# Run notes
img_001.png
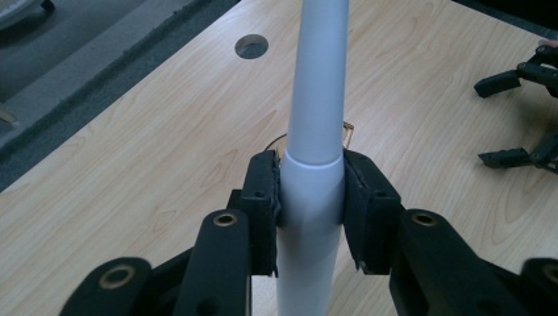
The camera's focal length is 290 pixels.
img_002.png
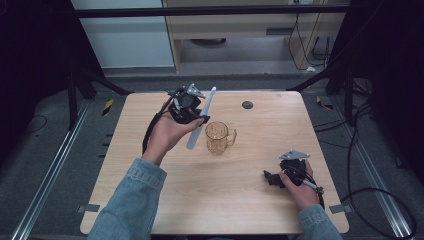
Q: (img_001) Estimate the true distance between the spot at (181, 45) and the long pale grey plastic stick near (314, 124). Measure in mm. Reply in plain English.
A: Just about 1350 mm.
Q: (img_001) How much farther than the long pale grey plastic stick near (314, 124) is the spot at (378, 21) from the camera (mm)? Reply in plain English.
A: 333 mm farther.
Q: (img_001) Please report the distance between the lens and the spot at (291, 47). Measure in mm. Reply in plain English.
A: I'd estimate 407 mm.
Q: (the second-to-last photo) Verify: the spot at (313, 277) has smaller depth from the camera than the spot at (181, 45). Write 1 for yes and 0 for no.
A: 1
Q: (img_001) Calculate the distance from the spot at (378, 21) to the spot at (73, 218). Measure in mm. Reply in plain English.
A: They're about 477 mm apart.
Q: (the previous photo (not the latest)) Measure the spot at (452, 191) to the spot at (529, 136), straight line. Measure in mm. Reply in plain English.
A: They're about 119 mm apart.
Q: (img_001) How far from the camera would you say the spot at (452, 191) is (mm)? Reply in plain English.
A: Somewhere near 303 mm.
